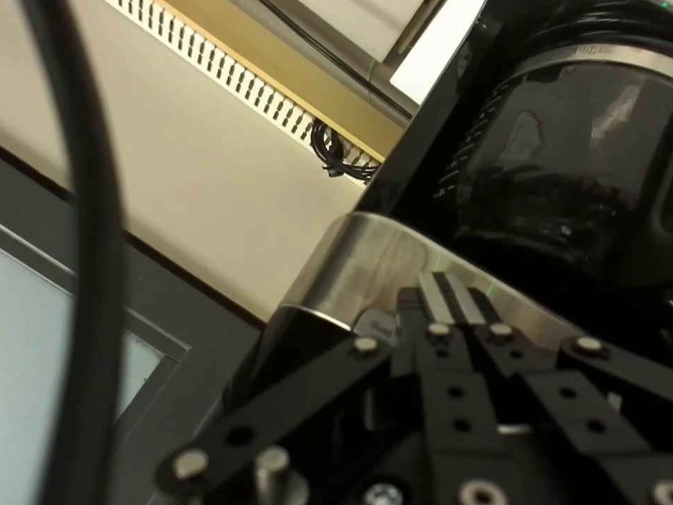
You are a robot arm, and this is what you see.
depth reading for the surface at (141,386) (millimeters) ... 508
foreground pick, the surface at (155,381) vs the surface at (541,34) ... surface at (541,34)
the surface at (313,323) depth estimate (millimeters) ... 181
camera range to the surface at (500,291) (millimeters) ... 178
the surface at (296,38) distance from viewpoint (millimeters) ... 604
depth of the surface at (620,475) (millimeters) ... 74
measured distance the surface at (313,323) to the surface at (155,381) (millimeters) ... 385
